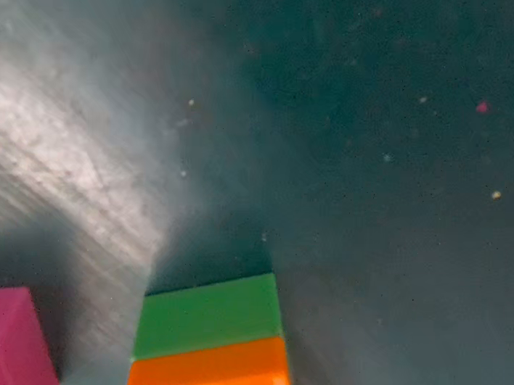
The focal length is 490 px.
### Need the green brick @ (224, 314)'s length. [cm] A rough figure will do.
My estimate is 3 centimetres.

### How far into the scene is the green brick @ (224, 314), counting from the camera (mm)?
It's about 105 millimetres away.

